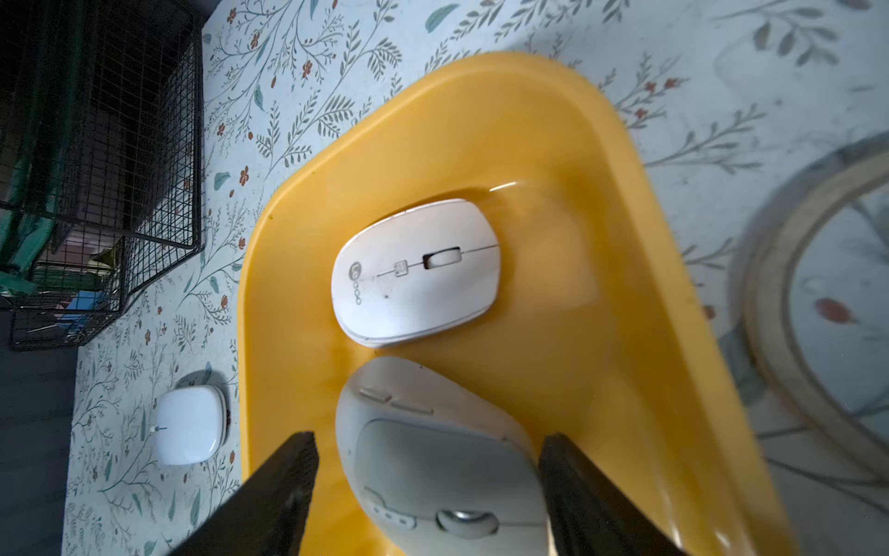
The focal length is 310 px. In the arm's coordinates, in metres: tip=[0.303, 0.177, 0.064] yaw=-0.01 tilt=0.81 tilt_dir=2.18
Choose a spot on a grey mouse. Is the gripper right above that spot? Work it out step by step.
Grey mouse: pixel (433, 471)
Where the gripper would land: (444, 442)
Offset right in the picture ≈ -0.003 m
Offset up in the picture ≈ -0.009 m
Picture right, in the arm's axes = (cos(yaw), sin(yaw)) = (cos(-0.01), sin(-0.01)) = (1.000, -0.010)
Picture up, in the arm's axes = (-sin(yaw), cos(yaw)) = (0.010, 1.000)
Move = offset right * picture right + offset up * picture up = -0.003 * (1.000, -0.010) + (-0.009) * (0.010, 1.000) = (-0.003, -0.009) m
Target = tip + move = (0.303, 0.177) + (-0.003, -0.009) = (0.300, 0.168) m
Distance to move = sqrt((-0.003)^2 + (-0.009)^2) = 0.009 m
Lined up (within 0.02 m)? 0.009 < 0.02, so yes
